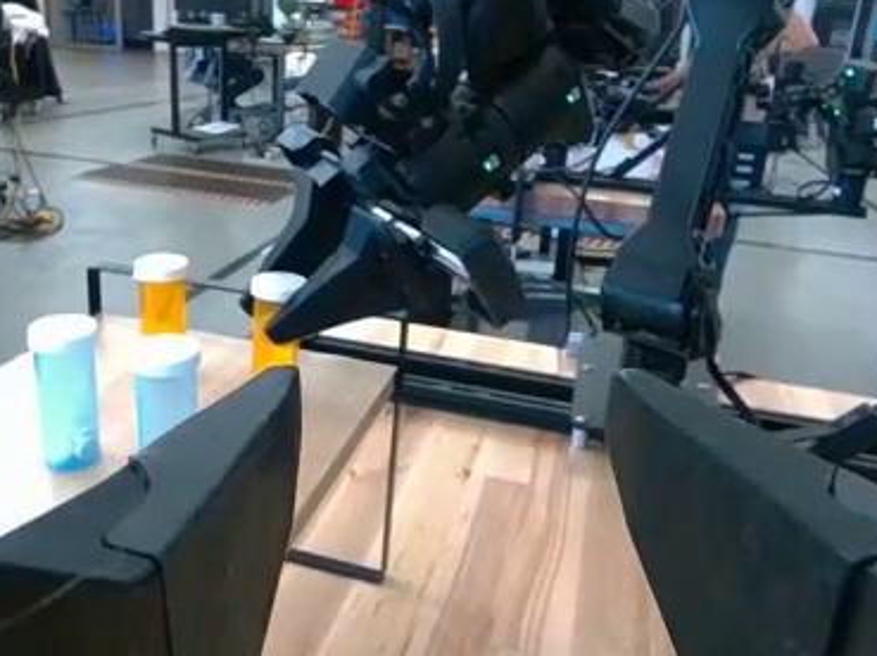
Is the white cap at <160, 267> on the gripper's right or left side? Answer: left
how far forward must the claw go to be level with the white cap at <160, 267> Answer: 10.9 inches
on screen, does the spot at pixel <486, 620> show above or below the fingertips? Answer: below
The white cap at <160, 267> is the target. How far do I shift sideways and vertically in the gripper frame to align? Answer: left 5.3 inches / down 3.1 inches
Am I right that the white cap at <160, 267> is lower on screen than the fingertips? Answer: no
